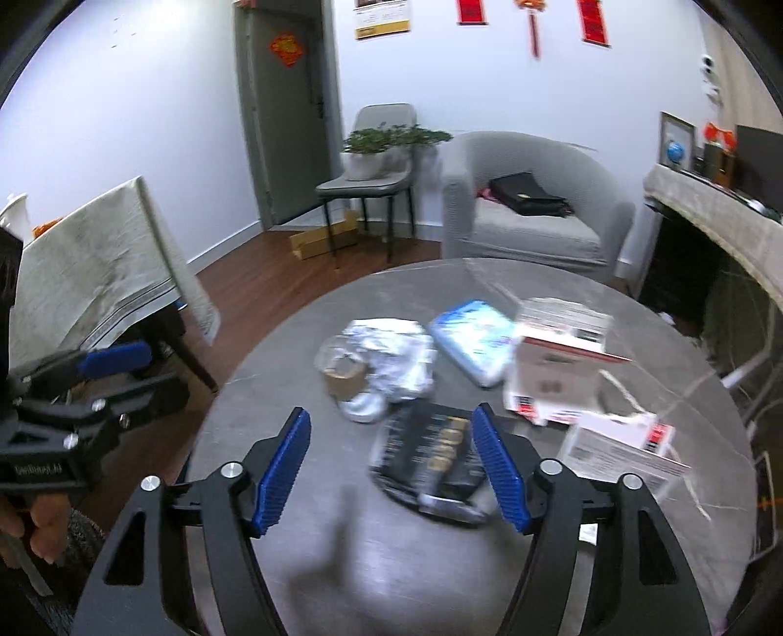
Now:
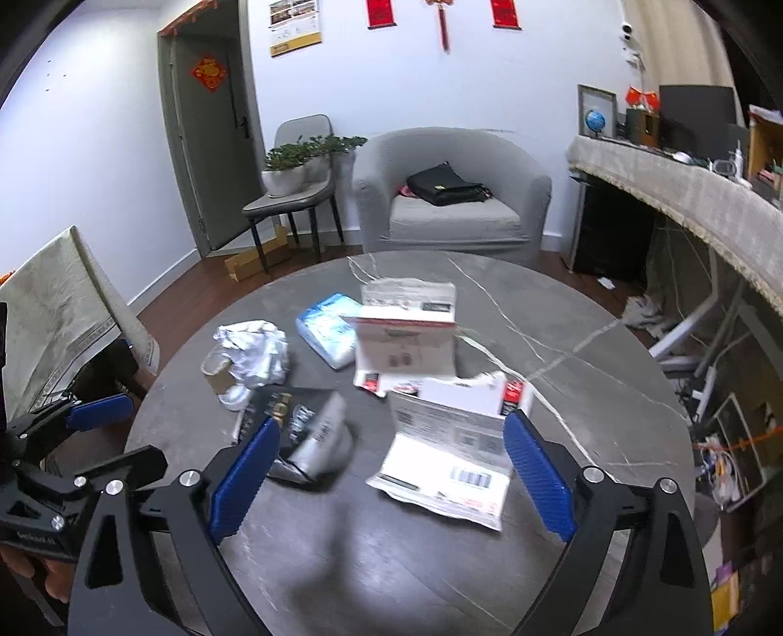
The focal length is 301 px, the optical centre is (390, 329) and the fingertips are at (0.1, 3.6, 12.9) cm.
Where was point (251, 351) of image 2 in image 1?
[402, 357]
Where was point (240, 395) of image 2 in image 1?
[365, 404]
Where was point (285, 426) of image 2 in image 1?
[460, 459]
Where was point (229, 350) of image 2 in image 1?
[370, 352]
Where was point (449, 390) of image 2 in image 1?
[606, 425]
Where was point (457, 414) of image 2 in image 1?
[639, 456]
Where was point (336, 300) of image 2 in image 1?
[479, 308]
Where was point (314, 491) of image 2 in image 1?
[478, 530]
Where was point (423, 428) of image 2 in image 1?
[594, 466]
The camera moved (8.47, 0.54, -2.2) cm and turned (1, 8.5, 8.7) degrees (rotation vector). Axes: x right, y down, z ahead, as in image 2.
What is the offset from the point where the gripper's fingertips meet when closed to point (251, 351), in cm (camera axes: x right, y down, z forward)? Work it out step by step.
Same point in image 1: (402, 357)
Lens distortion: too large to triangulate
Depth by eye ≈ 20.4 cm
Right of the camera ≈ -10.2 cm
Down from the camera ≈ 1.6 cm
From the fingertips = (right, down, depth) − fingertips = (-10.2, 1.6, 20.4) − (0.1, 3.6, 12.9) = (-10.3, -2.0, 7.5) cm
Is that point where the fingertips would close? no
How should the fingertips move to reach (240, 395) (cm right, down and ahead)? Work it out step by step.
Same point in image 1: (365, 404)
Lens distortion: too large to triangulate
Depth by eye ≈ 20.8 cm
Right of the camera ≈ -11.6 cm
Down from the camera ≈ 5.1 cm
From the fingertips = (right, down, depth) − fingertips = (-11.6, 5.1, 20.8) − (0.1, 3.6, 12.9) = (-11.7, 1.5, 7.9) cm
Is that point where the fingertips would close? no
